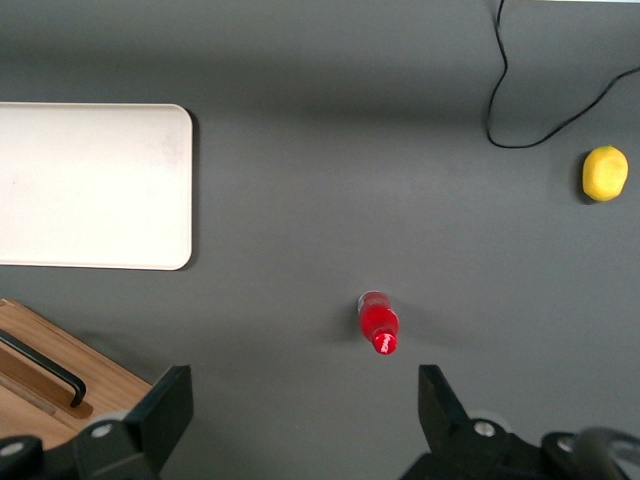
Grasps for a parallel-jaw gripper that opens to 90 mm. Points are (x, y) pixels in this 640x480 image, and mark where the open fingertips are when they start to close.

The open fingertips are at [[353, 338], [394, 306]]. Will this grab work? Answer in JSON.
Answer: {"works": false, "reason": "slips"}

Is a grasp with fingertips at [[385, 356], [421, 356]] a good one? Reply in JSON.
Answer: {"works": false, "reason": "finger_hits_object"}

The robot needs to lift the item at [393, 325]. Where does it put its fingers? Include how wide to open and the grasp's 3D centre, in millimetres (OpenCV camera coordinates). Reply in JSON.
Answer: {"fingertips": [[360, 338], [403, 324]], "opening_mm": 55, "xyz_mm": [69, 112, 471]}

